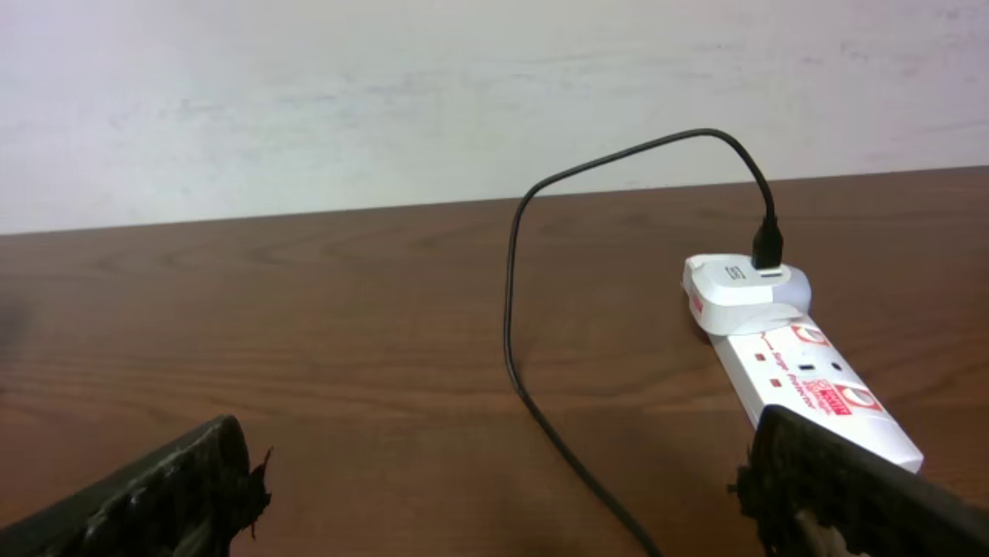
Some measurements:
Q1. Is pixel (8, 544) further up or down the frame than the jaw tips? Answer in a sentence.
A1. Pixel (8, 544) is further down in the frame.

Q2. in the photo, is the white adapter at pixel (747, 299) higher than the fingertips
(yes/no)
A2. Yes.

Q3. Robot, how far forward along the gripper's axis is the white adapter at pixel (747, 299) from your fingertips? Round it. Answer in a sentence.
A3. It's 8 inches.

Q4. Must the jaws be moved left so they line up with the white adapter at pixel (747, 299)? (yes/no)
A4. no

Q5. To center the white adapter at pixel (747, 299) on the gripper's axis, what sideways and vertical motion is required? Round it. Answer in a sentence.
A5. Move the gripper 6 inches right and 3 inches down.

